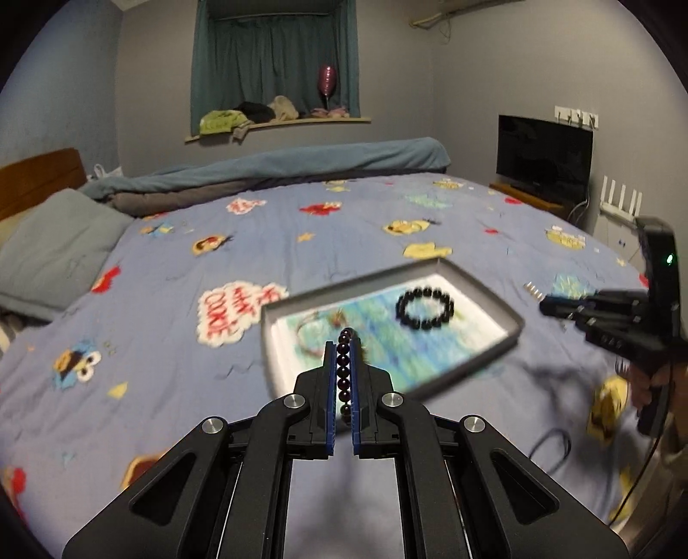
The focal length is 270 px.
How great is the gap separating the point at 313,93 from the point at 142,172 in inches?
73.67

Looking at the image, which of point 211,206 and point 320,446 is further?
point 211,206

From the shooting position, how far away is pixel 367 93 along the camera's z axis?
194.0 centimetres

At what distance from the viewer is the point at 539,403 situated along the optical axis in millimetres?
202

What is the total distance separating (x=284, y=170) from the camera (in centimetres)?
105.5

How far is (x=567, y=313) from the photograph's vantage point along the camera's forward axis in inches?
7.12

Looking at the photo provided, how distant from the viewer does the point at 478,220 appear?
2.128 ft

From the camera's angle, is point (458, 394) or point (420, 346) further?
point (420, 346)

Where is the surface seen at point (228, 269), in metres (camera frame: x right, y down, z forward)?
(-0.229, -0.030, 0.492)

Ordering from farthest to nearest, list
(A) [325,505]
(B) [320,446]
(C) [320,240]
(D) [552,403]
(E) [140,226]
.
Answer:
(E) [140,226], (C) [320,240], (D) [552,403], (A) [325,505], (B) [320,446]

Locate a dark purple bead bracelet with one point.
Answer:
[344, 366]

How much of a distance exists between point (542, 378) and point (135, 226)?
1174 millimetres

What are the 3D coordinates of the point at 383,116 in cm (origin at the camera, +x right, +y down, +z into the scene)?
(36.5, -156.1, 209.4)

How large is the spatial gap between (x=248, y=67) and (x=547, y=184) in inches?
109.88

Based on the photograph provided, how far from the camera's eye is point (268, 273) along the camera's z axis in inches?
18.67

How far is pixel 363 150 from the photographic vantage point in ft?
3.76

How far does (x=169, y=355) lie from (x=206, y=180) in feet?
2.96

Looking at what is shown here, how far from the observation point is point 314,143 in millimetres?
2069
